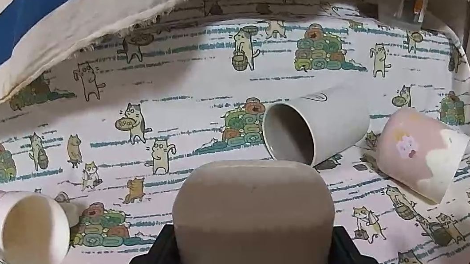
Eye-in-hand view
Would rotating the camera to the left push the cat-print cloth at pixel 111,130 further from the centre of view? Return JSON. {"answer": "no"}
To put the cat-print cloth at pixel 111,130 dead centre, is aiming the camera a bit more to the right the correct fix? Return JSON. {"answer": "no"}
